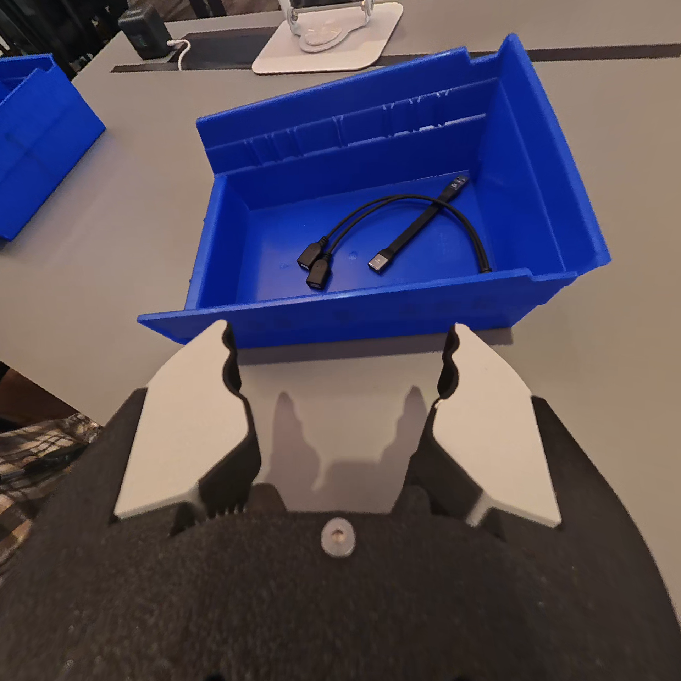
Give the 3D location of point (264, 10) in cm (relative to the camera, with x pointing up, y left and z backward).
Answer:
(266.4, 61.1, -230.4)

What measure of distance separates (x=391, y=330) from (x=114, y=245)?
41.1cm

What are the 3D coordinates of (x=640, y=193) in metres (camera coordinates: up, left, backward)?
(0.131, -0.268, -0.255)

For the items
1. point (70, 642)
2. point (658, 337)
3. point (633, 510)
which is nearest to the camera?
point (70, 642)

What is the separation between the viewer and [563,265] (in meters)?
0.17

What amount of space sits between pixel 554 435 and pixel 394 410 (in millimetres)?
165

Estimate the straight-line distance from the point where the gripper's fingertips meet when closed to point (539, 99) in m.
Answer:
0.20

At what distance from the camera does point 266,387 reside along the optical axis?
0.27 metres

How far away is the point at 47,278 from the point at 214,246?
12.14 inches

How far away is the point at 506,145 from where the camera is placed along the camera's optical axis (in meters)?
0.23

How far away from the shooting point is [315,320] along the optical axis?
0.21 m

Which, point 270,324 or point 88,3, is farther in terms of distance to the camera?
point 88,3

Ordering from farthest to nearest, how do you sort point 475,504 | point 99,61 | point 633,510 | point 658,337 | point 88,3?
point 88,3 > point 99,61 > point 658,337 > point 633,510 > point 475,504

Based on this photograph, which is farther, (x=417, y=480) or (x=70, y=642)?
(x=417, y=480)

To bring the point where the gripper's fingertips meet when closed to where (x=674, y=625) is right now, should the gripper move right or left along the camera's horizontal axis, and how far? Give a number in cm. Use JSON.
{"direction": "right", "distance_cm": 5.1}

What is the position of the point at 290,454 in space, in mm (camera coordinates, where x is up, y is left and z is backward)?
(-96, 42, -240)

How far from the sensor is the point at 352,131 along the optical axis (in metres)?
0.28

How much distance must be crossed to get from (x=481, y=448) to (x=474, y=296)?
0.12 metres

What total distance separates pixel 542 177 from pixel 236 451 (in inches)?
9.24

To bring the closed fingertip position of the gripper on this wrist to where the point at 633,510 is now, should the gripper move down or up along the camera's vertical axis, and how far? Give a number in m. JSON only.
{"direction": "down", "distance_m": 0.117}

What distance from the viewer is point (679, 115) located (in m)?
0.28

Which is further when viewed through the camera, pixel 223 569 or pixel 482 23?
pixel 482 23

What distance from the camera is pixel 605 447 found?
0.638ft

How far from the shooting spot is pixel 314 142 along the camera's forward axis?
0.29m

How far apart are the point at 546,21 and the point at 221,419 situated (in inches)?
23.61

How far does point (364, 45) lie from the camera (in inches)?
17.10

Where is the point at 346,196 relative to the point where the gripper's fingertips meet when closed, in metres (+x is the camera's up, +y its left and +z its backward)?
(0.158, -0.007, -0.187)
